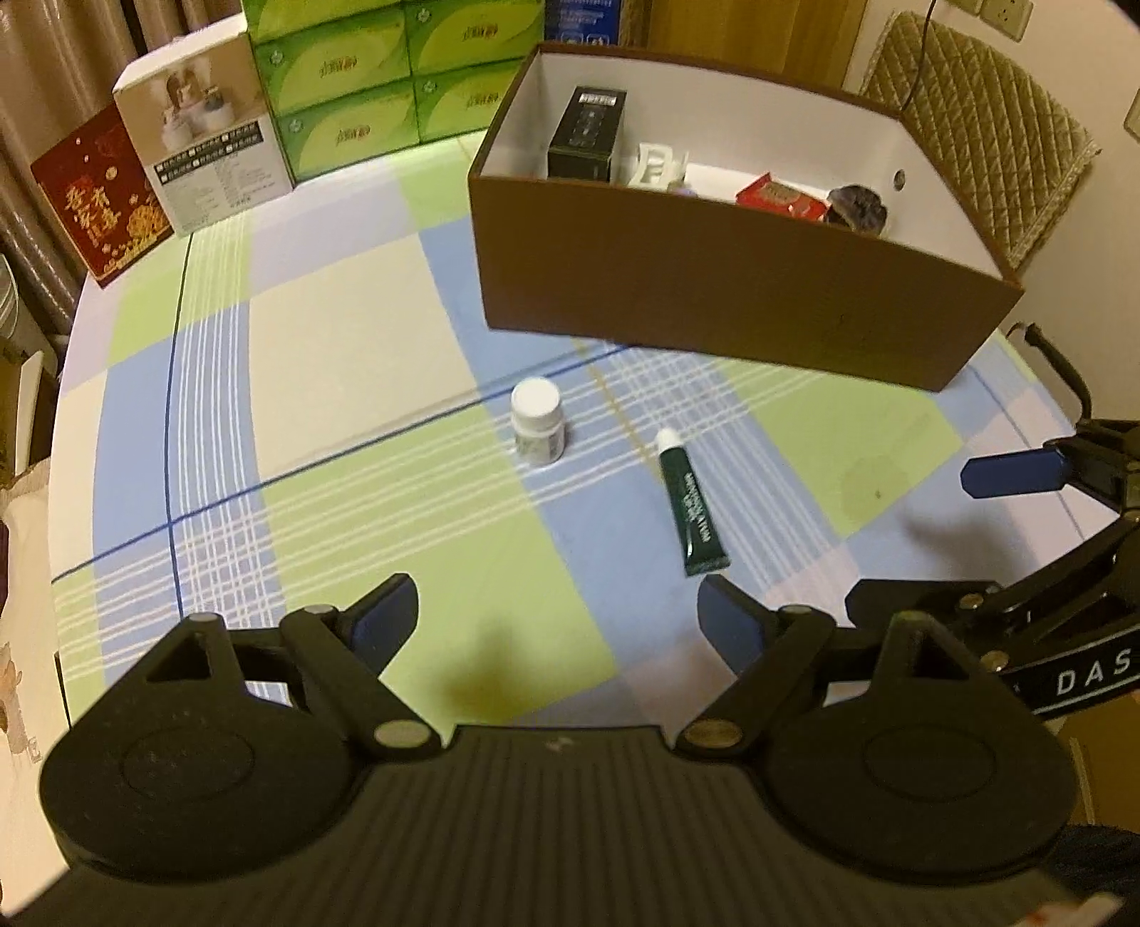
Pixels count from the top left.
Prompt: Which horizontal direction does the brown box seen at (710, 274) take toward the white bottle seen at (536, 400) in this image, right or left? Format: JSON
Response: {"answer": "left"}

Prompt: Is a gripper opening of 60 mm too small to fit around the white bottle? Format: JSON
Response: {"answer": false}

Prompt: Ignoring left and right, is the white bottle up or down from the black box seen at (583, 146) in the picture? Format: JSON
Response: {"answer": "down"}

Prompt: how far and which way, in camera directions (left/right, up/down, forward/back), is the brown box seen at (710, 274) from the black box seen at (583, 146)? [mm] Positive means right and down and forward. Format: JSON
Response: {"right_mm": 66, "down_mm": 109, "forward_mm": -46}

